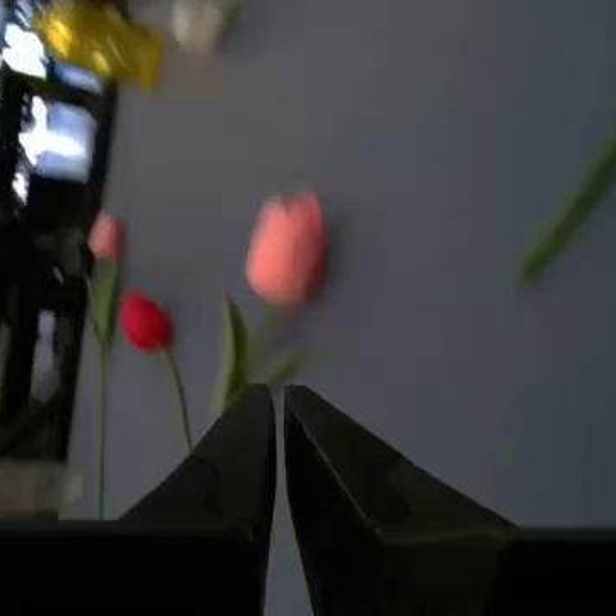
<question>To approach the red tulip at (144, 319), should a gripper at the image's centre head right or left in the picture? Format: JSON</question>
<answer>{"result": "left"}</answer>
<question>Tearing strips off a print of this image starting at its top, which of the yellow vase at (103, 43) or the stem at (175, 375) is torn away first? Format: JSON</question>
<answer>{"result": "the yellow vase"}</answer>
